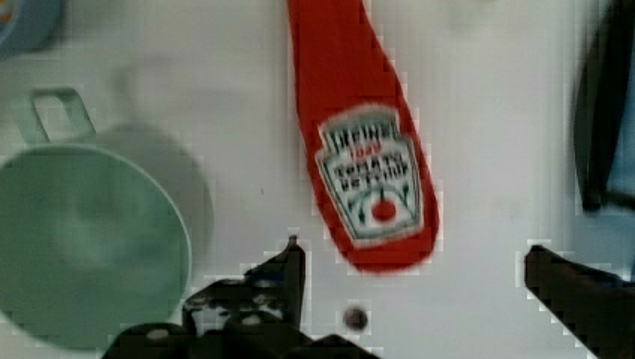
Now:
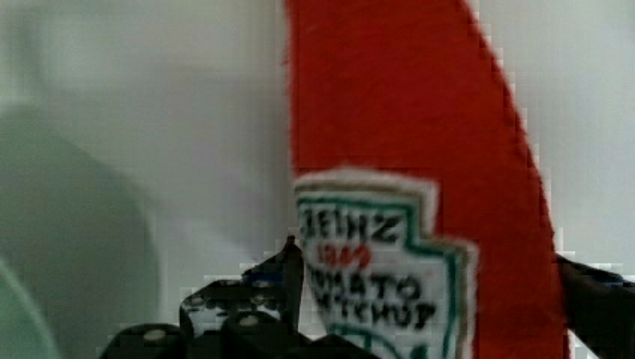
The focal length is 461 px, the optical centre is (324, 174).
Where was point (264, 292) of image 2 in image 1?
on the gripper
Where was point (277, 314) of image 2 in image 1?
on the gripper
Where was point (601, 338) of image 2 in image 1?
on the gripper
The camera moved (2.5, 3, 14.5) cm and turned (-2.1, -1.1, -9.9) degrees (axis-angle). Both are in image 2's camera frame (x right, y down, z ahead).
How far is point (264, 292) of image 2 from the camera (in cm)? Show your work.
Match in image 1: it moves with the camera, so can't triangulate
Depth ≈ 11.9 cm
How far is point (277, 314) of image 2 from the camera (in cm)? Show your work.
Match in image 1: it moves with the camera, so can't triangulate
Depth ≈ 10.7 cm
